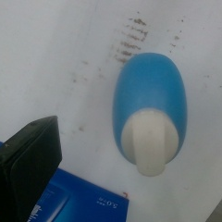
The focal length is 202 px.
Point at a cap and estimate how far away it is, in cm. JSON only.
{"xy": [150, 146], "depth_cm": 10.5}
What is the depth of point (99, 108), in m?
0.309
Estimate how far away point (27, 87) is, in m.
0.311
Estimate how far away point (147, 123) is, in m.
0.111
